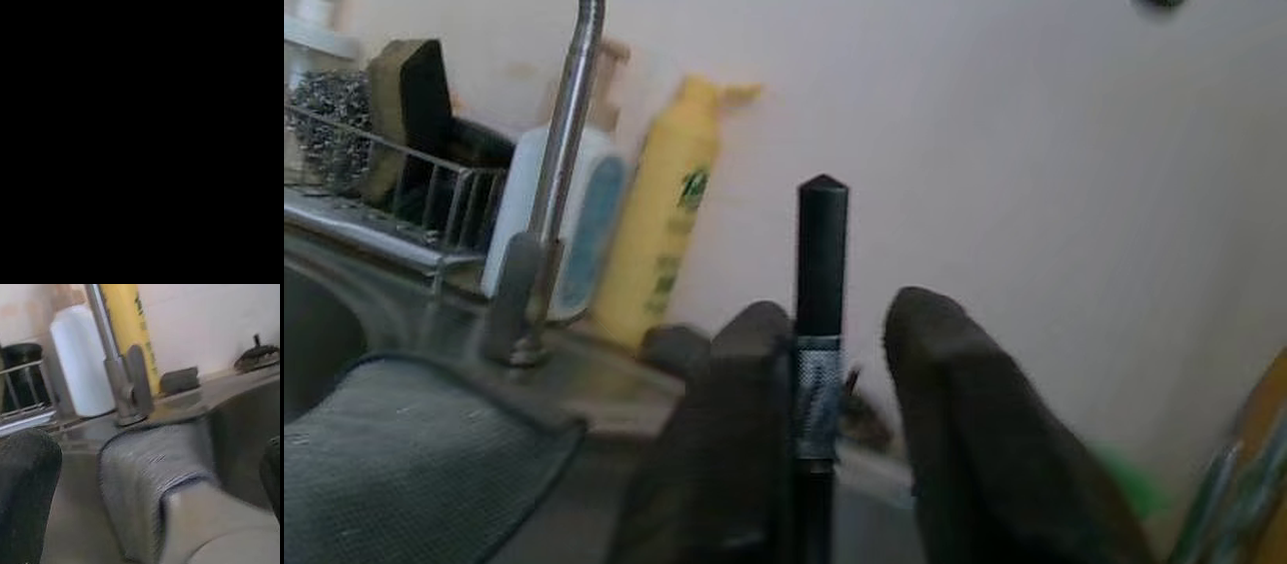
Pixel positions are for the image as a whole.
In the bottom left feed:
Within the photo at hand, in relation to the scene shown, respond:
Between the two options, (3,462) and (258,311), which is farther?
(258,311)

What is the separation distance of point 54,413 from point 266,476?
0.394 m

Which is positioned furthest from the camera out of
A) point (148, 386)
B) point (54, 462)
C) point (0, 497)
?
point (148, 386)

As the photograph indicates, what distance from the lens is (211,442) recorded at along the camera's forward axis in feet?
1.306

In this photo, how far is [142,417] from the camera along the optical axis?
0.418m

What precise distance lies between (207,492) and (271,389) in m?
0.269

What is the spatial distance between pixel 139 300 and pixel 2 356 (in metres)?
0.183

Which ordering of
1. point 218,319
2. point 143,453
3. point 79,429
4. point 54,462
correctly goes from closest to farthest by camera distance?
point 54,462
point 143,453
point 79,429
point 218,319

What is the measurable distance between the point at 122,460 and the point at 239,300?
1.108ft

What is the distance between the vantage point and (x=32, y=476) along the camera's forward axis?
0.079 metres

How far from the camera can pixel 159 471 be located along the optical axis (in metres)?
0.293

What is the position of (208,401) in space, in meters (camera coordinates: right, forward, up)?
(0.079, 0.457, 0.027)

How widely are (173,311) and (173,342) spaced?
0.042 metres

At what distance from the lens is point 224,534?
20.3 cm

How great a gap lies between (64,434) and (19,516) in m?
0.397

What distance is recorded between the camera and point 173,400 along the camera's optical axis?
484 millimetres

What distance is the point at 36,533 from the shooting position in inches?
3.23

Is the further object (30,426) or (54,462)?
(30,426)

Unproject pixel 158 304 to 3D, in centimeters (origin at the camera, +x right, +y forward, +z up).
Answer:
(2.4, 53.2, 16.4)

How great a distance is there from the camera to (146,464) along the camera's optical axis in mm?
314

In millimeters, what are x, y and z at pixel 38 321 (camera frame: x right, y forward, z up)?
(-132, 504, 133)

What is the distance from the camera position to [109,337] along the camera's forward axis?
0.416 metres
